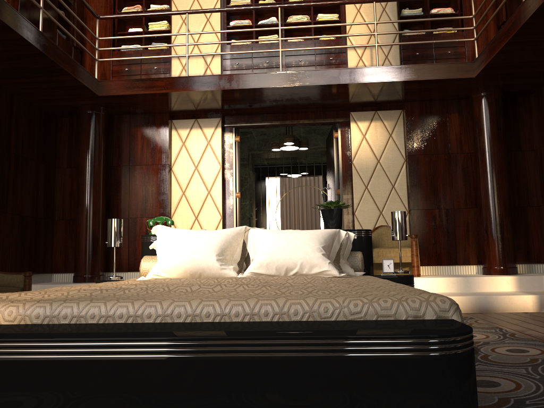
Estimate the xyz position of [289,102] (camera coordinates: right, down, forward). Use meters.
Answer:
(0.20, -1.13, 5.21)

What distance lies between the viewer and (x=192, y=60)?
5636mm

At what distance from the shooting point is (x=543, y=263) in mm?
4988

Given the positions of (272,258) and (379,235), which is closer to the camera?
(272,258)

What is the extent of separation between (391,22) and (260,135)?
269 centimetres

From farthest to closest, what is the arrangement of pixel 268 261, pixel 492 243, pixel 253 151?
1. pixel 253 151
2. pixel 492 243
3. pixel 268 261

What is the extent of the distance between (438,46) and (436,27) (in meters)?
0.50

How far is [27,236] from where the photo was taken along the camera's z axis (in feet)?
16.2

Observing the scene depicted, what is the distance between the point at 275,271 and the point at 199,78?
309 centimetres

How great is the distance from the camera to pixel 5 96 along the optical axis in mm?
4624

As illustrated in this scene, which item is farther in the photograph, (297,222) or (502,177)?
(297,222)

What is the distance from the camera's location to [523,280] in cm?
435

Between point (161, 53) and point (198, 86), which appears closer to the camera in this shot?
point (198, 86)

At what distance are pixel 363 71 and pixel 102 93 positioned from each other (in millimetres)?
2676

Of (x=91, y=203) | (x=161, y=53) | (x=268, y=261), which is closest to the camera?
(x=268, y=261)

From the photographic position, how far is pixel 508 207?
186 inches

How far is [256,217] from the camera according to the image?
7.30m

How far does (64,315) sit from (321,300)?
65 cm

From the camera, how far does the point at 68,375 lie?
94 centimetres

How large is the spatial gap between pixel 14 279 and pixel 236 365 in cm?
370

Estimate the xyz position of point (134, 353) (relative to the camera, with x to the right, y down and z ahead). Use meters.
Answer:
(-0.27, 0.30, 0.93)

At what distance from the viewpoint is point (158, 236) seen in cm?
255

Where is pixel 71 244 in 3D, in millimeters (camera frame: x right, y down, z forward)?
(-2297, 459, 5396)
